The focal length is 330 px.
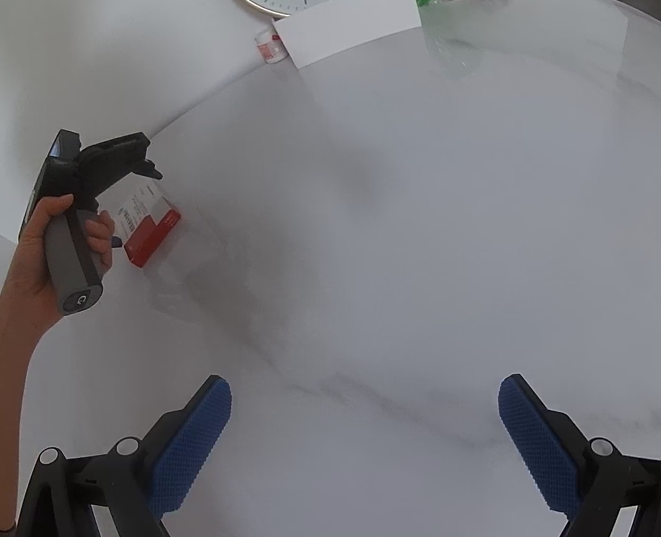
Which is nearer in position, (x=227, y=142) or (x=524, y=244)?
(x=524, y=244)

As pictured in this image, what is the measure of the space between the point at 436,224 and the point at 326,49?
13.05 inches

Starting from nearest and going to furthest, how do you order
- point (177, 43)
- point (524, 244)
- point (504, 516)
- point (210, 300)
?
point (504, 516) < point (524, 244) < point (210, 300) < point (177, 43)

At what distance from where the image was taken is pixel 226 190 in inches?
13.08

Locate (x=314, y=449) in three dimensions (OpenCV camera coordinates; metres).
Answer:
(-0.013, 0.119, 0.190)

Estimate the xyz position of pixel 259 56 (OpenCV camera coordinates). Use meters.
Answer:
(-0.125, -0.348, 0.442)

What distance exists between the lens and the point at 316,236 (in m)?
0.26

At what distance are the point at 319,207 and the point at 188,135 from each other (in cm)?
31.1

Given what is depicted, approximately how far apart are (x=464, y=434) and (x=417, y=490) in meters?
0.04

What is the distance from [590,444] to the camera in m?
0.06

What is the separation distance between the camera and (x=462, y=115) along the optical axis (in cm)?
26.1

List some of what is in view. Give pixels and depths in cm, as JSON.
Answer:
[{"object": "red label", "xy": [270, 46], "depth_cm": 41.1}, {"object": "white card", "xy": [351, 28], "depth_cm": 35.8}]

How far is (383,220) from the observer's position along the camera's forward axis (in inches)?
9.56

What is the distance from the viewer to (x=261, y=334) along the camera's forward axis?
241mm

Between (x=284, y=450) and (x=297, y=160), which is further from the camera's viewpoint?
(x=297, y=160)

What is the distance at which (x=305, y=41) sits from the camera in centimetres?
36.6

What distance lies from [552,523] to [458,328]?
146mm

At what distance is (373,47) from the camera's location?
368mm
